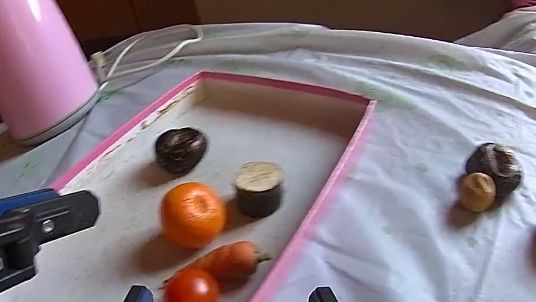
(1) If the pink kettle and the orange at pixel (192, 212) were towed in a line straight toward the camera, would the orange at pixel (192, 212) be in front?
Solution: yes
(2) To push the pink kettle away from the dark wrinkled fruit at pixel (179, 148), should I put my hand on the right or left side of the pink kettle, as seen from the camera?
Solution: right
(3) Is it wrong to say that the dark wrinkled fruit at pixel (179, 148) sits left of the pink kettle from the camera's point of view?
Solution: yes
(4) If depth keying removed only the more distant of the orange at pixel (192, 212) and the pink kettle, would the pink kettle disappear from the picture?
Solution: yes
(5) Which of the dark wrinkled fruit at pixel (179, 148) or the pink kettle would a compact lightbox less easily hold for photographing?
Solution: the pink kettle
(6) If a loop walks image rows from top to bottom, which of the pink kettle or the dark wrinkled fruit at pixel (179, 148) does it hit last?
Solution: the dark wrinkled fruit
